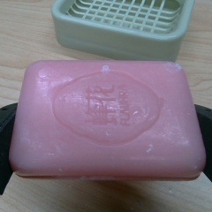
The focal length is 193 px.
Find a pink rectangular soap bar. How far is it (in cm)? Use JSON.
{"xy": [108, 119], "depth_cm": 7.5}
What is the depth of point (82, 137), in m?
0.072
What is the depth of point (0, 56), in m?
0.197
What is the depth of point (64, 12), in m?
0.184
